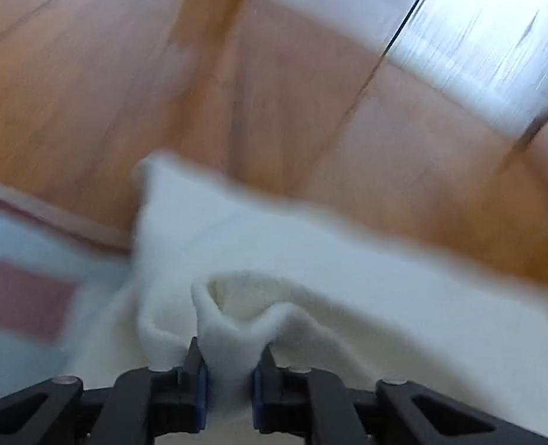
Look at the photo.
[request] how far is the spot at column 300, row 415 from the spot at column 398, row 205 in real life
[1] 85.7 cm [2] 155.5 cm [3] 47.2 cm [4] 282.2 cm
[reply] 3
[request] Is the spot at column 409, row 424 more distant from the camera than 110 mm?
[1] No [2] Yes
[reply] 1
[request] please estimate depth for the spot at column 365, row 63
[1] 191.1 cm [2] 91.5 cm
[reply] 2
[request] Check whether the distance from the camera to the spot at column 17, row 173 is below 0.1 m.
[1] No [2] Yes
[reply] 1
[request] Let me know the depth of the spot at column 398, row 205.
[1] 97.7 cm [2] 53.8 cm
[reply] 2
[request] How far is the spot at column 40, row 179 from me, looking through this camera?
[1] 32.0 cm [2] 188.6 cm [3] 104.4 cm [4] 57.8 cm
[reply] 1
